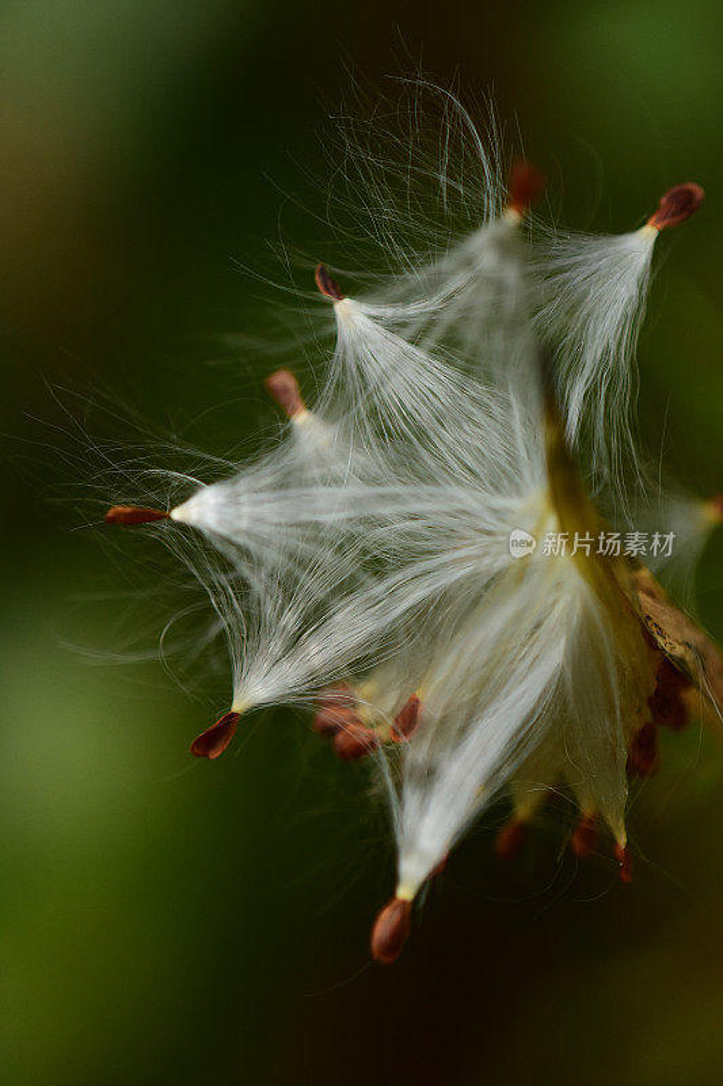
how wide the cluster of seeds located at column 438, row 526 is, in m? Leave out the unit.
0.051
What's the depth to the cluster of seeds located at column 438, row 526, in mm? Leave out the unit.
122
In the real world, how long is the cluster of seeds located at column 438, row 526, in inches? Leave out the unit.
2.8
